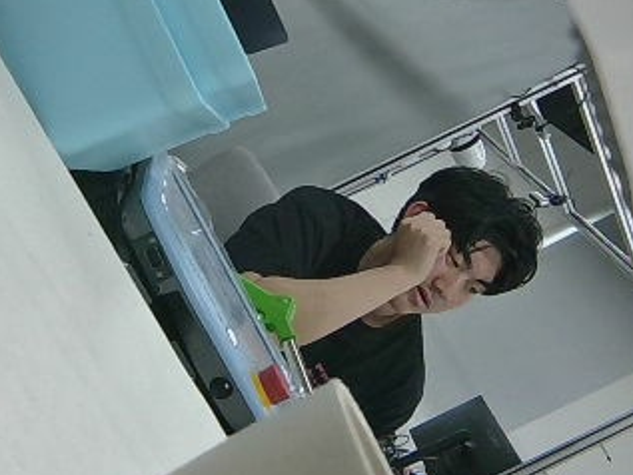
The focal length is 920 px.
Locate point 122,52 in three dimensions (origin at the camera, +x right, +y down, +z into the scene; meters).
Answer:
(-0.108, -0.103, 0.504)

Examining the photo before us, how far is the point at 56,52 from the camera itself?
1.628ft

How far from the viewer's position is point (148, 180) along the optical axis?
0.681m

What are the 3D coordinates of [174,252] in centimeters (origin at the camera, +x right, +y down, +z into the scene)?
(-10.1, 1.0, 65.8)

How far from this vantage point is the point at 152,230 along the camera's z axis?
66.6cm

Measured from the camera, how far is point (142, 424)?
0.404 meters

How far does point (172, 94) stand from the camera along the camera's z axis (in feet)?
1.695

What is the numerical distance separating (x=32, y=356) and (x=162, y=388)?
15.0 centimetres

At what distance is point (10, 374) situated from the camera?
290 millimetres

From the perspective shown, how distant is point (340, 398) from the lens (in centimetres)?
18.6

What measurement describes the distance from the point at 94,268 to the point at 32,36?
144 mm

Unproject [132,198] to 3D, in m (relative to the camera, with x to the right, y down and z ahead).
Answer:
(-0.136, -0.029, 0.679)

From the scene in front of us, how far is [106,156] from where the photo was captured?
1.949 ft

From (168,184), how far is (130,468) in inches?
14.37

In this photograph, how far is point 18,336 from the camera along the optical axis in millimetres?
310
